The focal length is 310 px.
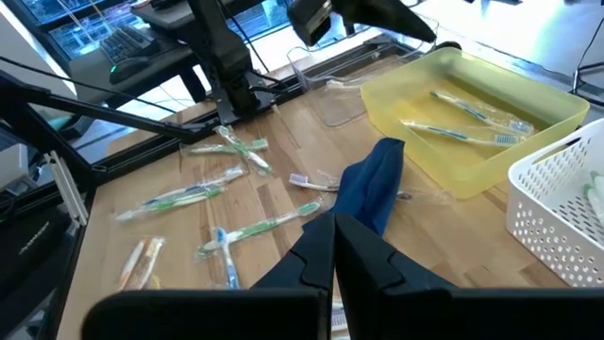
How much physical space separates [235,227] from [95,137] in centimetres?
307.8

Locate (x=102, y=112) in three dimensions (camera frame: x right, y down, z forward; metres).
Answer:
(-0.386, -0.106, 0.568)

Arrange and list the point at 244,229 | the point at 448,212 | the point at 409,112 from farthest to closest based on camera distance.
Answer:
the point at 409,112
the point at 244,229
the point at 448,212

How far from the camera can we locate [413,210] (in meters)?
0.40

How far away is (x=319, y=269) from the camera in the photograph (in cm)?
6.5

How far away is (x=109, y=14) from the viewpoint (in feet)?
9.79

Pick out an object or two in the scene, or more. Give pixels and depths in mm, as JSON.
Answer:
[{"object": "yellow tray", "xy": [557, 109], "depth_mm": 395}, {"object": "pouch", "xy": [374, 184], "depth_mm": 395}]

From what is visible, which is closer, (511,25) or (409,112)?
(409,112)

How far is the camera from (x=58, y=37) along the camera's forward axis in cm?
288.9

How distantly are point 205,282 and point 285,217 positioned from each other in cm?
13.6

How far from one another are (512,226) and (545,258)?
41 mm

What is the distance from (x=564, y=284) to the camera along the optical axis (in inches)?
11.46

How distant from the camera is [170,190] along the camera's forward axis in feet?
1.85

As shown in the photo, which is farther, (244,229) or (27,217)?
(27,217)

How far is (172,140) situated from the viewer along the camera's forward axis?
66.6cm

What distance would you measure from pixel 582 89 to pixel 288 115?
6.025ft

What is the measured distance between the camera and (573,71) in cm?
176.1

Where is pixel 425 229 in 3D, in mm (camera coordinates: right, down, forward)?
(142, 73, 371)
